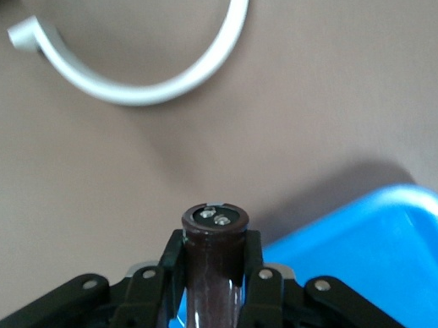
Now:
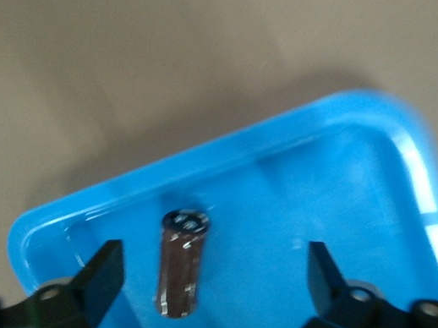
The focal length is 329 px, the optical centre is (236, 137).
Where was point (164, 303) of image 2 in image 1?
out of view
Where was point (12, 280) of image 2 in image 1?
out of view
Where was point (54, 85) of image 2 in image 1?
[152, 200]
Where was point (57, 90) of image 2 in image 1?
[155, 203]
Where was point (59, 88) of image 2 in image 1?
[157, 202]
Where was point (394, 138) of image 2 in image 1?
[426, 210]
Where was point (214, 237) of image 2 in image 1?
hidden
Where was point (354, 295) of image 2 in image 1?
on the gripper
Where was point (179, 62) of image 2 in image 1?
[250, 170]
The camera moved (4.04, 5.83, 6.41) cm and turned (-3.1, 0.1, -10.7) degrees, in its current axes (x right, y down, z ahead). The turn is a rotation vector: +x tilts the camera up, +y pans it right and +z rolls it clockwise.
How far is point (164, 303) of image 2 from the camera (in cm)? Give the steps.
Same point in image 1: out of view, so can't triangulate
Depth by eye ≈ 20.2 cm
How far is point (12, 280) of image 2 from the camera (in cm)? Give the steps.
Same point in image 1: out of view, so can't triangulate
Depth by eye ≈ 25.9 cm
